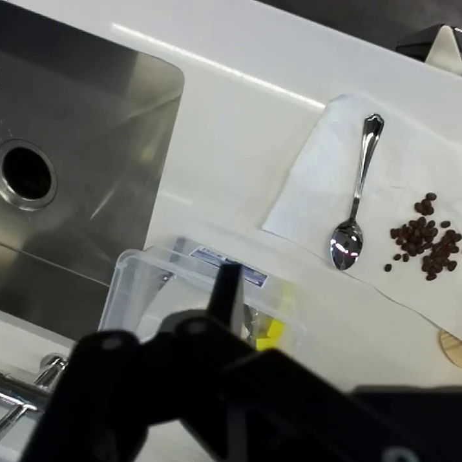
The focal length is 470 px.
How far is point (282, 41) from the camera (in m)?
0.47
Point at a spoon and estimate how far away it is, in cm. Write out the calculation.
Location: (346, 238)
Opposite edges: (339, 269), (382, 118)
Apparent size = √((382 - 339)² + (269 - 118)²) = 157 px
Actual size ≈ 17.0 cm
Distance = focal length · actual size / apparent size = 470 · 17.0 / 157 = 50.9 cm
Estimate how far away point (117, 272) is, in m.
0.46
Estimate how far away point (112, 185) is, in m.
0.74
